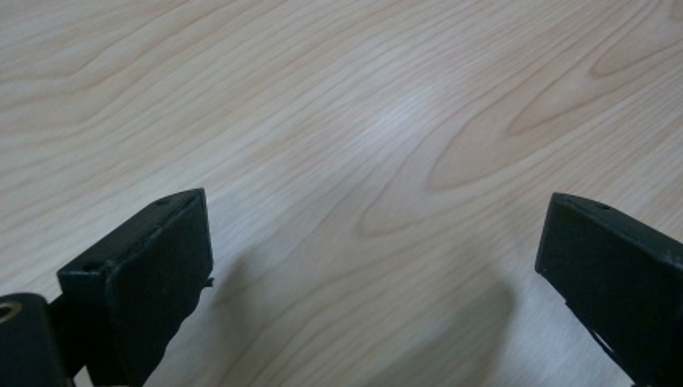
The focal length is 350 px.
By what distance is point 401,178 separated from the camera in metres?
0.119

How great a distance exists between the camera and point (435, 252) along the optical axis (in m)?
0.108

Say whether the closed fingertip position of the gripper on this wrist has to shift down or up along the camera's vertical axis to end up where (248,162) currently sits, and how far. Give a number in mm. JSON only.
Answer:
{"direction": "up", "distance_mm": 18}

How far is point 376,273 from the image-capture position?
0.105 metres

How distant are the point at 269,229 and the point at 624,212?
4.59 inches

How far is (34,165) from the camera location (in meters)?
0.119

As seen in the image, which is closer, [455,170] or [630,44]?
[455,170]

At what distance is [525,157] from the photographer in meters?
0.124

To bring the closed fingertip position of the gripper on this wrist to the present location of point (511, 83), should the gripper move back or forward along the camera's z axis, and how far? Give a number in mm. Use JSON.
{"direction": "forward", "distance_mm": 25}

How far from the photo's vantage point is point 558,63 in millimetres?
144

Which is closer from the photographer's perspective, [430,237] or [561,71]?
[430,237]

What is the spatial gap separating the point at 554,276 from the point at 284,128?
0.312ft

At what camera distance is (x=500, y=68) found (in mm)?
142

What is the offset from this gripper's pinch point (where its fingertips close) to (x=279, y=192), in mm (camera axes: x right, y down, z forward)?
(-30, -8, 2)

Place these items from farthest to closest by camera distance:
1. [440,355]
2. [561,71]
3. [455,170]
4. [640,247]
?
[561,71] → [455,170] → [440,355] → [640,247]

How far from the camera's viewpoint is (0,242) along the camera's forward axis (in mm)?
107

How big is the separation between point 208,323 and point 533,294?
0.095 m

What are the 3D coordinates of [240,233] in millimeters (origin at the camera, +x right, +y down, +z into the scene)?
(-32, 12, 110)

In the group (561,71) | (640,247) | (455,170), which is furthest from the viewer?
(561,71)

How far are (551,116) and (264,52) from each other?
0.115m

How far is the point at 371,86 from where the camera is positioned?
0.447 ft

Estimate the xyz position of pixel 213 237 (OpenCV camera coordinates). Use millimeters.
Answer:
(-40, 14, 109)

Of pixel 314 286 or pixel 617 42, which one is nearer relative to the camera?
pixel 314 286

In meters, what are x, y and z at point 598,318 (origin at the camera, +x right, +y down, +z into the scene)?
(0.054, 0.026, 0.073)

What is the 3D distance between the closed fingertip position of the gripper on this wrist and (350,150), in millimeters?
26

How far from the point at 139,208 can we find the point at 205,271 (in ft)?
0.144

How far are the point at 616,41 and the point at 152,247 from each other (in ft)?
0.629
